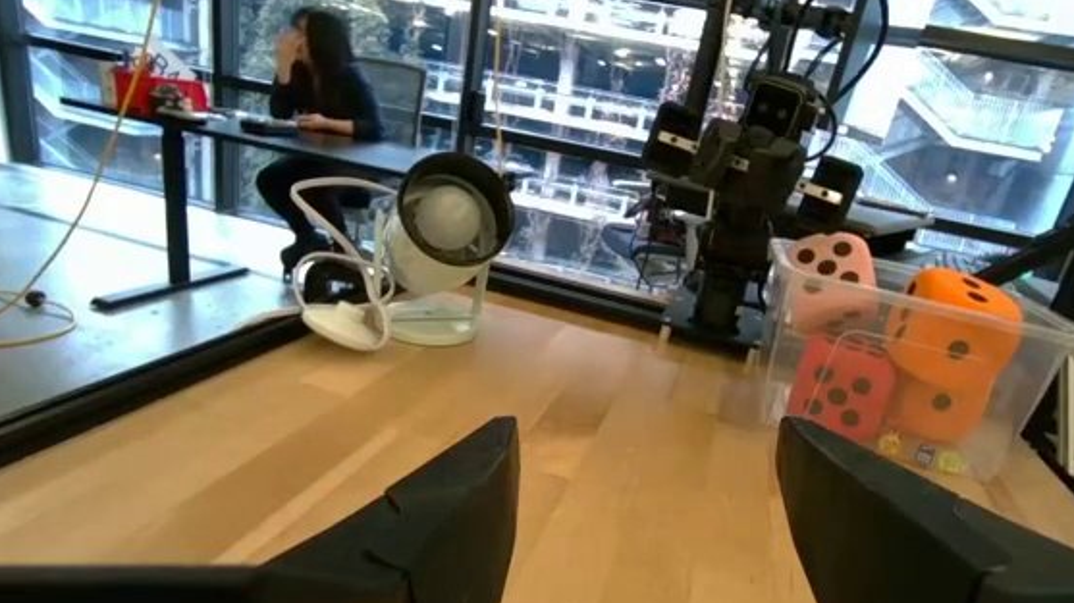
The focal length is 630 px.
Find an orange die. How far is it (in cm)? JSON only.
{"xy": [951, 347], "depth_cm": 46.6}
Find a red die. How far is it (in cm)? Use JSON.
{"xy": [847, 374], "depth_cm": 48.9}
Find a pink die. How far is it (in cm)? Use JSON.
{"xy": [832, 259], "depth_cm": 51.4}
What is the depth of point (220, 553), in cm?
29.9
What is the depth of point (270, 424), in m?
0.405
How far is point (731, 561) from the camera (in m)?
0.337
